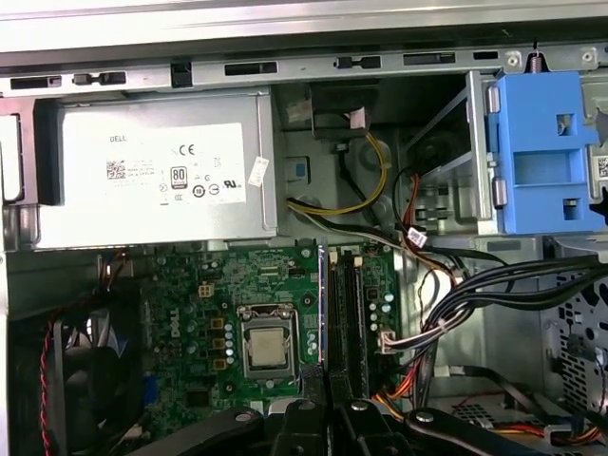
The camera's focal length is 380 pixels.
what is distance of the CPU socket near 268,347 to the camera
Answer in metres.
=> The distance between the lens and the CPU socket near 268,347 is 0.333 metres.
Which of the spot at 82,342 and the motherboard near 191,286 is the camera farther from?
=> Ranking the spot at 82,342 and the motherboard near 191,286 by depth, the farther comes out as the motherboard near 191,286.
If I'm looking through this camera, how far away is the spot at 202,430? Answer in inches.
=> The range from the camera to the spot at 202,430 is 3.8 inches.
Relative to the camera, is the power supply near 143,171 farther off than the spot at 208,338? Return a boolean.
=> False
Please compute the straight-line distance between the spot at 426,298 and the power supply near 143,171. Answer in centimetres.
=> The vector from the spot at 426,298 to the power supply near 143,171 has a length of 26.5 centimetres.
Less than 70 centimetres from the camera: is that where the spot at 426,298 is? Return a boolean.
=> True
